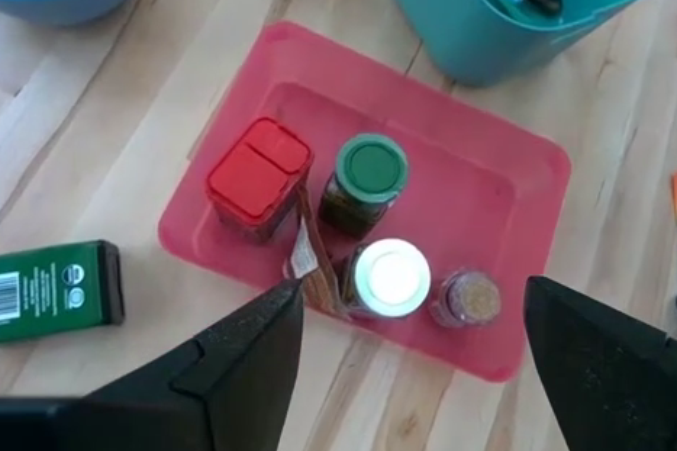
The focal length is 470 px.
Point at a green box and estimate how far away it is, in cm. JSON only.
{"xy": [45, 290], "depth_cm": 29.9}
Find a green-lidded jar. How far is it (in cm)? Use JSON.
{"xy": [364, 187], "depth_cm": 27.7}
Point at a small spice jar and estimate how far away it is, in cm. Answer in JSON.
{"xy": [467, 303], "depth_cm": 32.6}
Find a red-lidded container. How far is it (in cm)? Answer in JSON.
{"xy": [255, 179], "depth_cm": 29.1}
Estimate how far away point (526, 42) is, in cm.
33.6
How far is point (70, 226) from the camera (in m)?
0.339
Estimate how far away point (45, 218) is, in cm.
33.7
